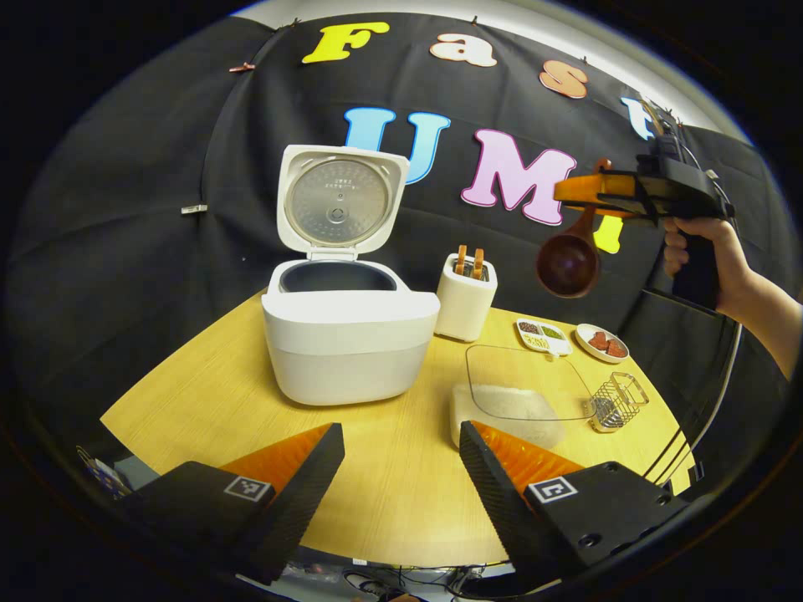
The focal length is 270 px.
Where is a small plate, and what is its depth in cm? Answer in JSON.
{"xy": [603, 343], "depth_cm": 63.7}
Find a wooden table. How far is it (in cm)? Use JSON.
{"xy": [221, 394], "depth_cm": 32.7}
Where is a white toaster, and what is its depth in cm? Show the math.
Position in the image: (466, 296)
Endpoints: (437, 286), (491, 300)
Size in the image = sqrt((491 - 437)**2 + (300 - 286)**2) = 56 px
Actual size ~ 11.9 cm
Depth = focal length * actual size / size in the image = 270 * 11.9 / 56 = 57.4 cm
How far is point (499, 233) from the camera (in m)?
0.749
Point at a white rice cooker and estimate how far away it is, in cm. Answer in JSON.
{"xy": [347, 343], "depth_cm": 29.0}
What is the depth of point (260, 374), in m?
0.390
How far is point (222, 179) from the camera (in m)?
0.655
